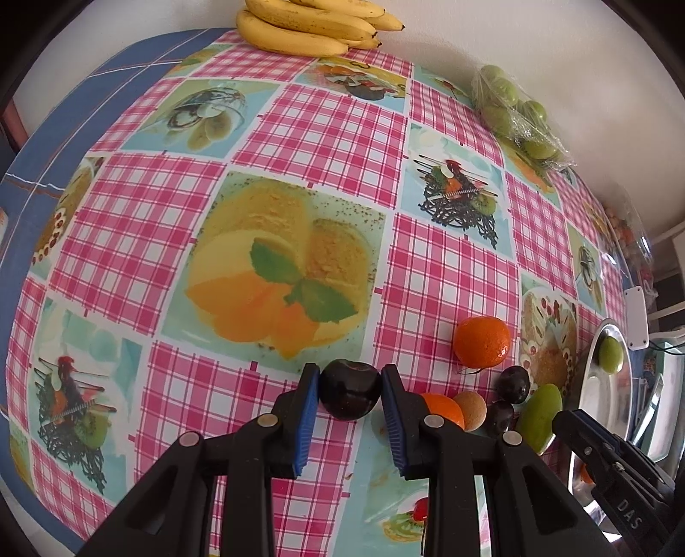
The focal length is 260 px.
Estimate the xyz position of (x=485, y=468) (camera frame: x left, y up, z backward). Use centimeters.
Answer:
(-4.4, -5.3, -6.3)

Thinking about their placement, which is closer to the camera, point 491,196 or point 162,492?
point 162,492

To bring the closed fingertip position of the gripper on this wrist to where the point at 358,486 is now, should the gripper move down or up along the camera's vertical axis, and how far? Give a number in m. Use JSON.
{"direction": "down", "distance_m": 0.070}

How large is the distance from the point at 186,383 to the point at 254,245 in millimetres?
87

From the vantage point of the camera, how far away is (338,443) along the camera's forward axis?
0.420 ft

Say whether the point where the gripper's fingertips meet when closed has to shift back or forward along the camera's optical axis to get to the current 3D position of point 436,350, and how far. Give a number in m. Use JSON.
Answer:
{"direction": "forward", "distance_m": 0.026}

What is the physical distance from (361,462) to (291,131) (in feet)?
0.764

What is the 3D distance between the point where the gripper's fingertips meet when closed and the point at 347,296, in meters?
0.043

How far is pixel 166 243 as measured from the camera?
5.11 inches

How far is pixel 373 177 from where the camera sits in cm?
17.7

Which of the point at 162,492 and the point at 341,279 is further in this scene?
the point at 341,279

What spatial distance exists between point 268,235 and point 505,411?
0.616 feet

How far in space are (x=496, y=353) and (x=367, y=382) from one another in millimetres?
79

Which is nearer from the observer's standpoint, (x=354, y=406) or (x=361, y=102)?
(x=354, y=406)

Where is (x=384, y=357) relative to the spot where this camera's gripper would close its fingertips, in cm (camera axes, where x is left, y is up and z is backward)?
(-2.1, 0.3, -1.6)

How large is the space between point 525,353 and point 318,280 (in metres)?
0.175

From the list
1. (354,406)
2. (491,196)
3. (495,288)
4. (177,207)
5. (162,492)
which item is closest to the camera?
(162,492)

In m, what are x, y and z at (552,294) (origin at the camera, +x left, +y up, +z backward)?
(-0.204, 0.007, -0.203)

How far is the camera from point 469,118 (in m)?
0.252

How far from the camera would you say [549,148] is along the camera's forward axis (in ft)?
0.772

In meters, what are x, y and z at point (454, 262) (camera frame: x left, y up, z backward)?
(-0.076, 0.028, -0.176)

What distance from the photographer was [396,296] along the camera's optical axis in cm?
15.8

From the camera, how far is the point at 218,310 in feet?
0.427

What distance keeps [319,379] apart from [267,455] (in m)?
0.055

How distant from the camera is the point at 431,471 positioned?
0.064m

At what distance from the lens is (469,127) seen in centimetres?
23.8

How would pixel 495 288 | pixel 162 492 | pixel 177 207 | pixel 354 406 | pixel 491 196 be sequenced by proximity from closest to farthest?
pixel 162 492 < pixel 354 406 < pixel 177 207 < pixel 495 288 < pixel 491 196
